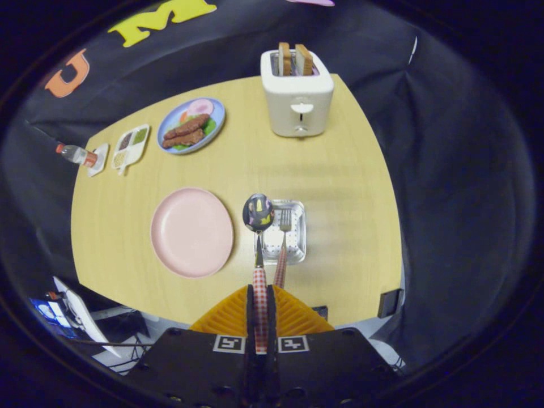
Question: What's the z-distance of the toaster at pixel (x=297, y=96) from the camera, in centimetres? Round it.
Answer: 24

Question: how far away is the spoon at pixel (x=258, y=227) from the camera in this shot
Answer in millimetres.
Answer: 180

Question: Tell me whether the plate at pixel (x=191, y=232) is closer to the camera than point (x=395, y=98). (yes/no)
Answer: yes

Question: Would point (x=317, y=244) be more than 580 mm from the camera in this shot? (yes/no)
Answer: no

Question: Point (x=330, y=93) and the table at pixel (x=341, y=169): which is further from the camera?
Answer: table at pixel (x=341, y=169)

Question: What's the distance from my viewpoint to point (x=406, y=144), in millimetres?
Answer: 594

